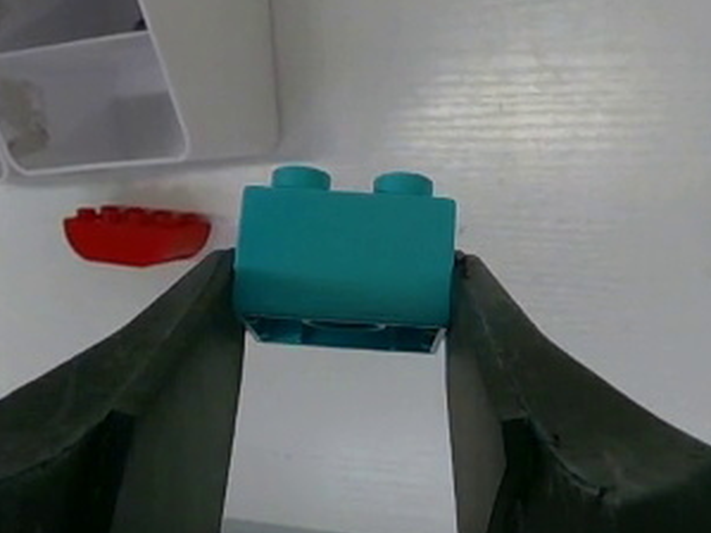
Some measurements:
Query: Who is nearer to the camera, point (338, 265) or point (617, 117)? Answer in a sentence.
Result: Comparing how far point (338, 265) and point (617, 117) are from the camera, the nearer is point (338, 265).
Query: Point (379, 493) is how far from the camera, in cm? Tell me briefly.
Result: By my estimate, point (379, 493) is 42.4 cm from the camera.
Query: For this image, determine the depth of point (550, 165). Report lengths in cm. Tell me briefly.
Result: Point (550, 165) has a depth from the camera of 36.7 cm.
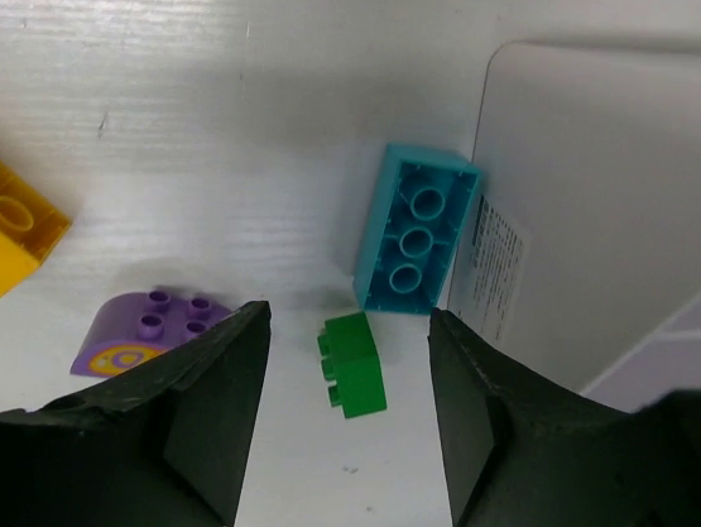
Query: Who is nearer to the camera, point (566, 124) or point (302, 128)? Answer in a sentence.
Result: Comparing how far point (566, 124) and point (302, 128) are from the camera, the nearer is point (566, 124).
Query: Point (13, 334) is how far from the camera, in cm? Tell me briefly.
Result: By my estimate, point (13, 334) is 20.3 cm from the camera.
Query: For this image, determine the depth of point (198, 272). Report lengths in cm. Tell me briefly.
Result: Point (198, 272) has a depth from the camera of 20.3 cm.
